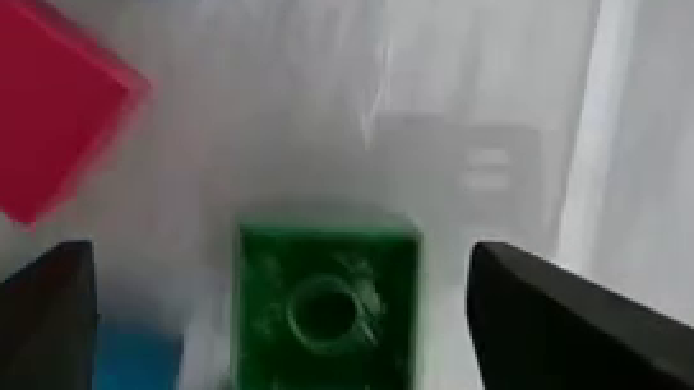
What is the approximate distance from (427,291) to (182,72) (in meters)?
0.064

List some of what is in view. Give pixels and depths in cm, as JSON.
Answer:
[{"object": "small green studded square brick", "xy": [325, 309], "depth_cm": 14.6}]

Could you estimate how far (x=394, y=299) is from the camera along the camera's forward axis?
0.147m

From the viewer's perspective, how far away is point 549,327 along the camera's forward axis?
90 mm

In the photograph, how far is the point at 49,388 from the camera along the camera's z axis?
0.079m

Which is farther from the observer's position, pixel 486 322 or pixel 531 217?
pixel 531 217

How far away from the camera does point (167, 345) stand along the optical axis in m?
0.161

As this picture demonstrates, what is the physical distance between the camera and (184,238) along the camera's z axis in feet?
0.535

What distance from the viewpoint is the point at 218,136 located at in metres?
0.161

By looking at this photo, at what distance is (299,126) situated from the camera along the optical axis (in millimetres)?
162

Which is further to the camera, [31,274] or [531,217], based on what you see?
[531,217]

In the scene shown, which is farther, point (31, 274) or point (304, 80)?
point (304, 80)

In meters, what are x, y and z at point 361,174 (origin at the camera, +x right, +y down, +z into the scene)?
(0.002, -0.004, 0.165)

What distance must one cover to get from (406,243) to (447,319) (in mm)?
32

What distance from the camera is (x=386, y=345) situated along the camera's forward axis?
14.8cm

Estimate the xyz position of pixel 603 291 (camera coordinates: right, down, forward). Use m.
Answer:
(0.026, 0.010, 0.094)

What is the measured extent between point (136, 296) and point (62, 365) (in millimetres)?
82

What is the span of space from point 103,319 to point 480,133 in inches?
3.27
